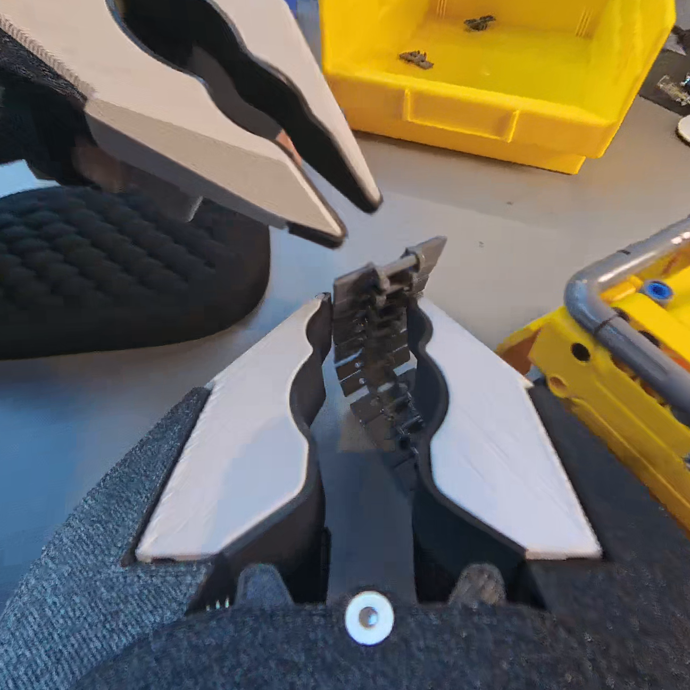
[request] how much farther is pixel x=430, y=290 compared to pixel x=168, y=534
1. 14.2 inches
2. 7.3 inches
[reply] 2.
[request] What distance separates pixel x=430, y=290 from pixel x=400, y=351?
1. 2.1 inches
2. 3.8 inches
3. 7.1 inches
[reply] 2.
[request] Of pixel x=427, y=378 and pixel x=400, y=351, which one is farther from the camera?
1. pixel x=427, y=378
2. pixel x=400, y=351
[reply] 2.
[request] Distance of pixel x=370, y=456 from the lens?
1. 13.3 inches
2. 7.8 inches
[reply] 2.
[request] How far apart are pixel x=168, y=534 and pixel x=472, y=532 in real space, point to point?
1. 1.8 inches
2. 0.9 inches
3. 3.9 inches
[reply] 1.
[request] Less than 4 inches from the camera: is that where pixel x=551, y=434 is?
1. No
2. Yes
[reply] 2.
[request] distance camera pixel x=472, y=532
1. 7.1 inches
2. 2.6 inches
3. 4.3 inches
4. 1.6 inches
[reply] 2.
